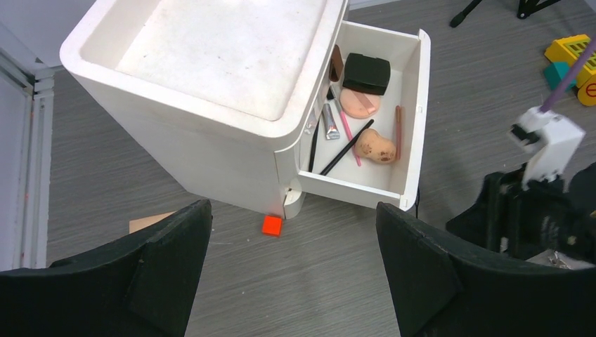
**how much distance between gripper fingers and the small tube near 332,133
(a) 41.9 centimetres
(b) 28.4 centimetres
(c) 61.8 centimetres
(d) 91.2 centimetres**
b

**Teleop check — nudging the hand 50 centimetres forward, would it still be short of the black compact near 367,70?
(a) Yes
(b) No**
b

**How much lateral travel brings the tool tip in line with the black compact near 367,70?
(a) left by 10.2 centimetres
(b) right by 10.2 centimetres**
b

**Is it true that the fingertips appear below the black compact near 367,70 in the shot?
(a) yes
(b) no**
a

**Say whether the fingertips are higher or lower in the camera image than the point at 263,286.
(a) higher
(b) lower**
a

